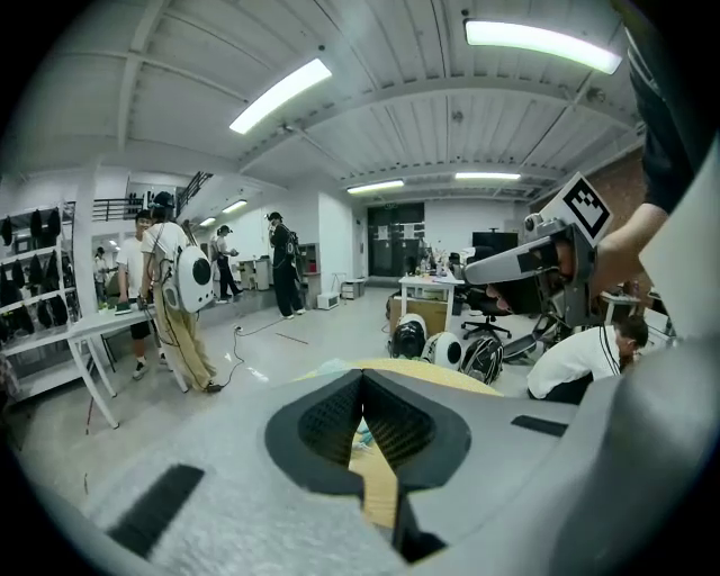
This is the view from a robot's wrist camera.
Give the 3D distance separating pixel column 461, row 239 and pixel column 287, row 273.
~4.61 m
distance camera pixel column 461, row 239
~4.36 m
What distance separates pixel column 474, row 354 from the camera?
~1.15 m
distance camera pixel column 330, row 270
~3.78 m
How far do you reckon pixel column 333, row 344 is from pixel column 510, row 363?
~2.01 m
What depth does the camera see pixel column 380, row 235 at?
~5.26 m
Distance to pixel column 287, row 273 exceeds distance to pixel column 333, row 344 by how much?
~0.76 m
